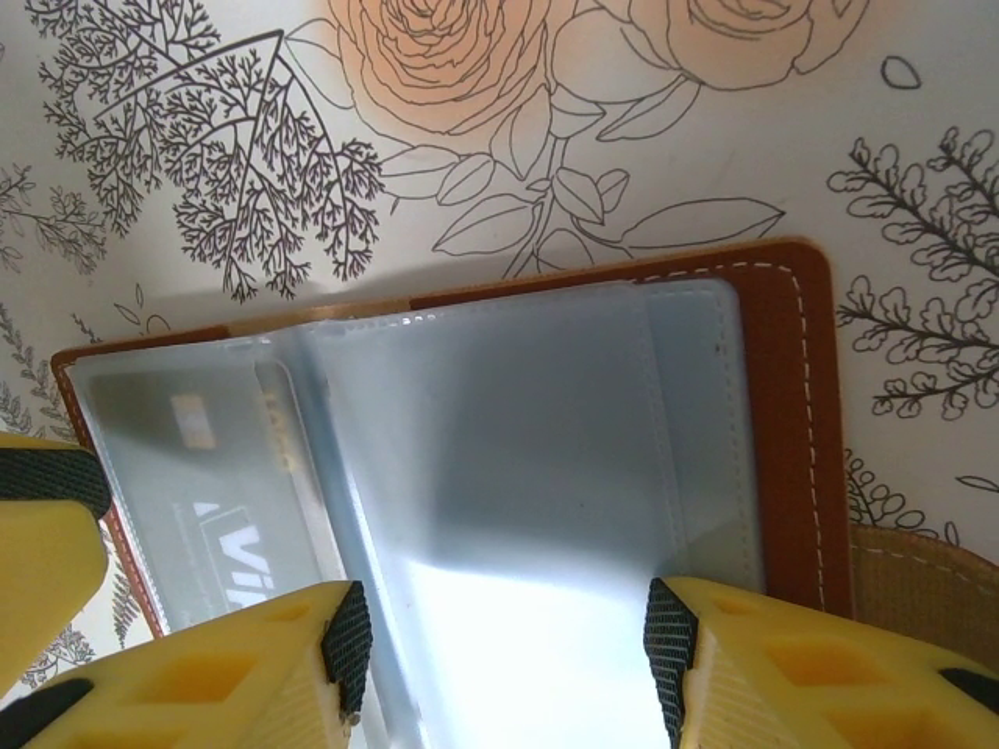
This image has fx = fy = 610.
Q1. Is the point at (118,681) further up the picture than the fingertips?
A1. No.

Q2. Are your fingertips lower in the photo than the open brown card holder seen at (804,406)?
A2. Yes.

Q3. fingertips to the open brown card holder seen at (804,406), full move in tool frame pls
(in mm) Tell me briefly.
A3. It's 38 mm right, 35 mm up and 1 mm back.

